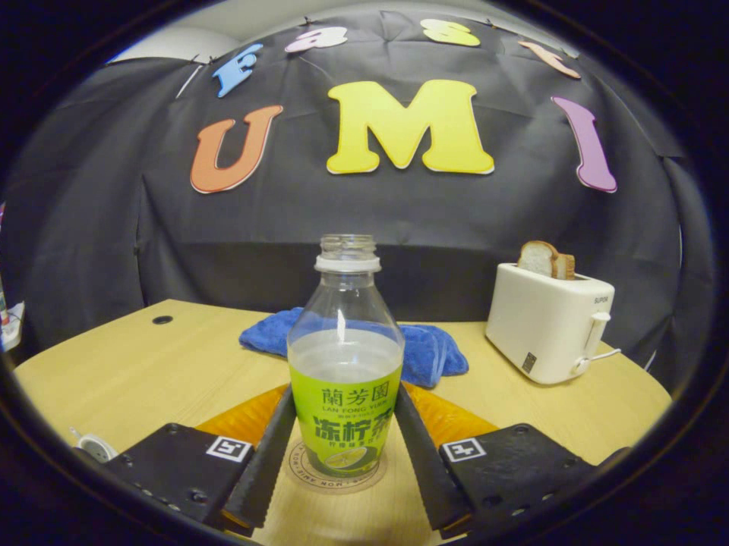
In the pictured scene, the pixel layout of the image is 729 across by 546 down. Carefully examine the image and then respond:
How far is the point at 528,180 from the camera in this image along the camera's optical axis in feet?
1.252

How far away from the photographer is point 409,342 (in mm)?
349

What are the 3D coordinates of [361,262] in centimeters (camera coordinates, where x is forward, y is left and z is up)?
(11.3, 0.2, 0.6)

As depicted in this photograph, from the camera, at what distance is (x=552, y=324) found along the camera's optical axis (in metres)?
0.237

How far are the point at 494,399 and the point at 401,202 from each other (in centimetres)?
41.4

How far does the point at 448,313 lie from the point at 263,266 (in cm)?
43.7

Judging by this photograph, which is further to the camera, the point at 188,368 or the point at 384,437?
the point at 188,368

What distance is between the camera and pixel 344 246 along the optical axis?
0.374 ft

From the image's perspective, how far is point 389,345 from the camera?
4.34 inches

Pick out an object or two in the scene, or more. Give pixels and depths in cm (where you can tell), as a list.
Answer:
- uncapped water bottle [345, 363]
- blue towel [427, 350]: 31.9 cm
- round brown coaster [306, 472]

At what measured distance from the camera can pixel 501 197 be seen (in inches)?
16.02

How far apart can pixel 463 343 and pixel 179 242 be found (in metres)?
0.842

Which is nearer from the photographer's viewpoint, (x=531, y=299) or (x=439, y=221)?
(x=531, y=299)

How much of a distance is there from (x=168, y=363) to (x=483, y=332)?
58.9 centimetres

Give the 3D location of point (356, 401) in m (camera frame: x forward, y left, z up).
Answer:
(0.099, 0.003, -0.067)

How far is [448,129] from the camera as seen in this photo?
411 millimetres

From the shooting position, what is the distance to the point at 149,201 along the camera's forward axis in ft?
2.109
